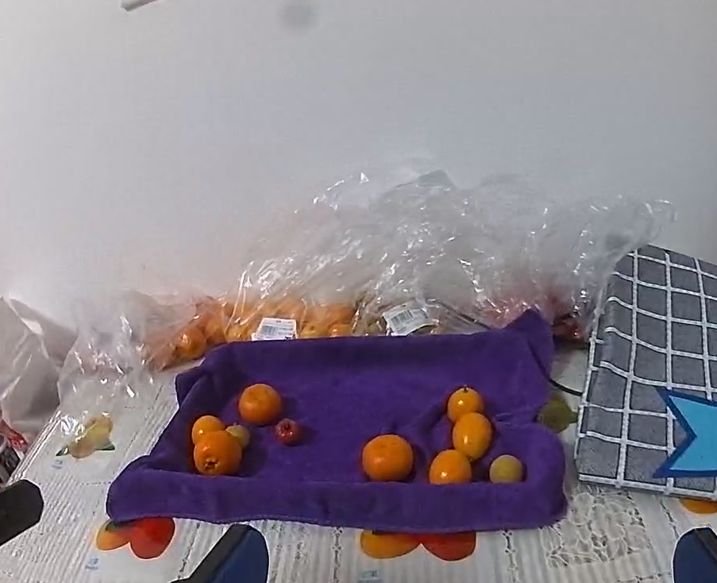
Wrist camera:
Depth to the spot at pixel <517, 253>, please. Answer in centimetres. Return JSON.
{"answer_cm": 49.3}
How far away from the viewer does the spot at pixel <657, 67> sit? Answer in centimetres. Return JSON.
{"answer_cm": 50.8}
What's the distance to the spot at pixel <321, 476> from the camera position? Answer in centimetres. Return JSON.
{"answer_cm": 38.3}
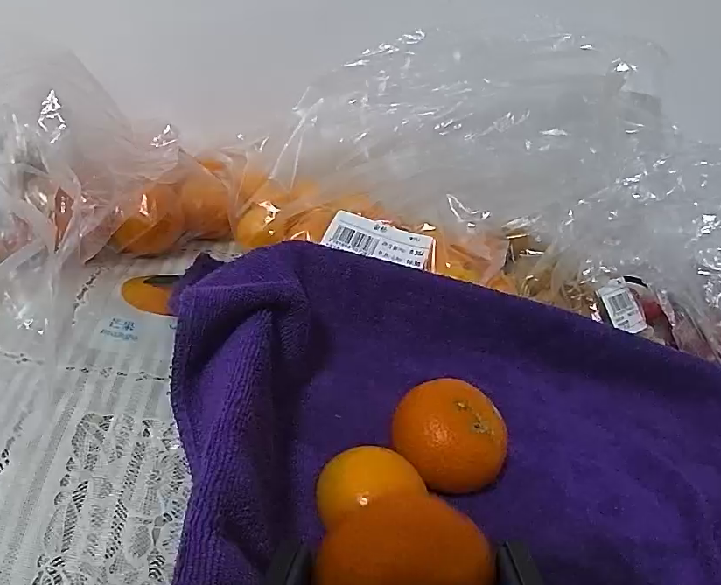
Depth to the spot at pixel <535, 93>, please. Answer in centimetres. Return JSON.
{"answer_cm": 33.7}
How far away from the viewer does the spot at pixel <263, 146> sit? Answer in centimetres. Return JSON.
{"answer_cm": 31.7}
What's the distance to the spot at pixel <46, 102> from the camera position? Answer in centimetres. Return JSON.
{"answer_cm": 16.5}
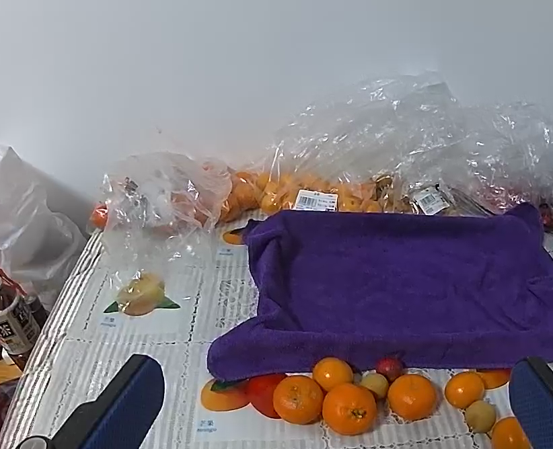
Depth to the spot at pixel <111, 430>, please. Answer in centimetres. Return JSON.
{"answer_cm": 8.0}
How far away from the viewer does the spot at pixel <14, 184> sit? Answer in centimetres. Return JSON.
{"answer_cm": 51.5}
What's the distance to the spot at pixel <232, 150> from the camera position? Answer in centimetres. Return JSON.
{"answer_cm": 64.7}
